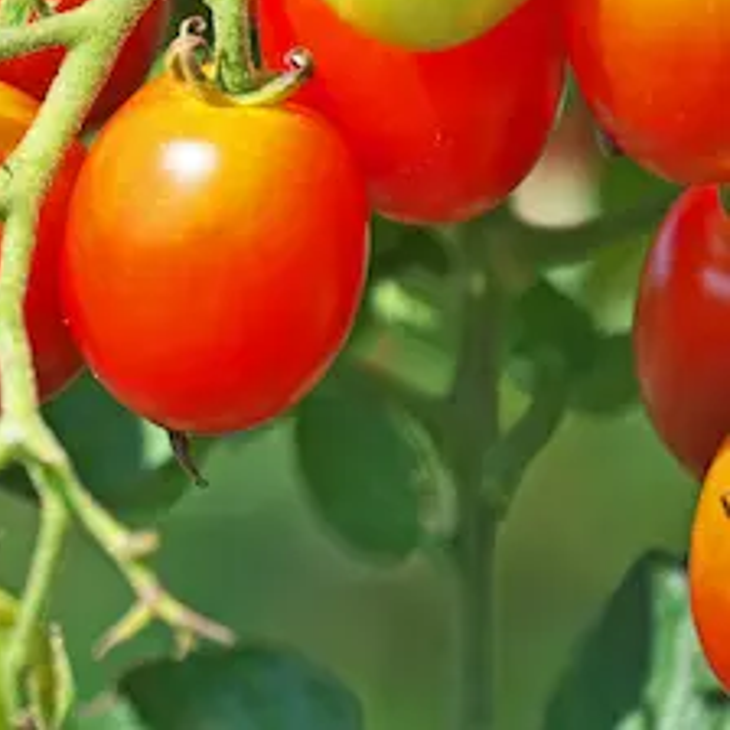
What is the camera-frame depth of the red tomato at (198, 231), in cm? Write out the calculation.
Opposite edges: (204, 81), (204, 436)
Physical span across the line of sight ≈ 3.1 cm
Apparent span = 436 - 81 = 355 px
Focal length ≈ 6380 px
Depth = focal length · physical span / apparent span = 6380 · 3.1 / 355 = 55.7 cm
